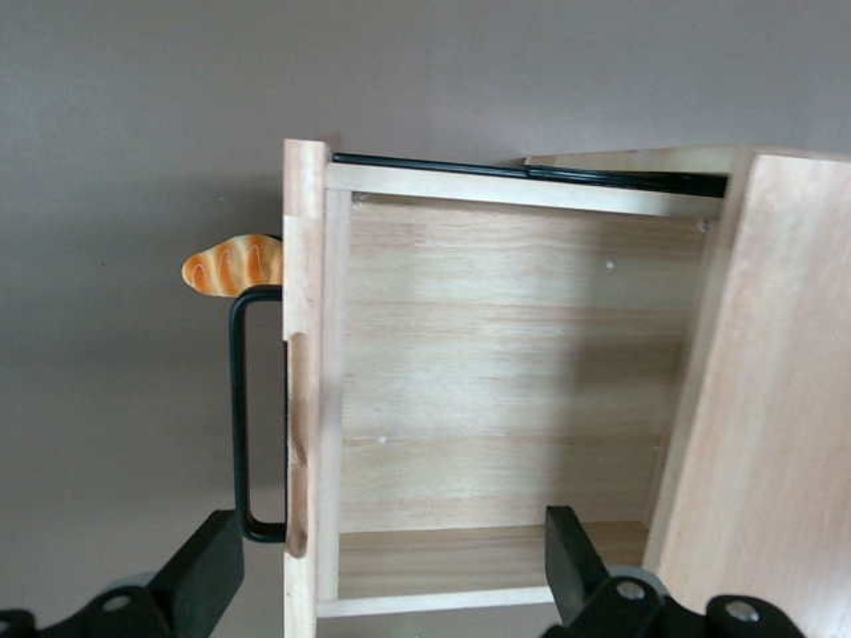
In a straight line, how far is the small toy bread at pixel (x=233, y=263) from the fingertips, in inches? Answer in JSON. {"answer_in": 15.5}
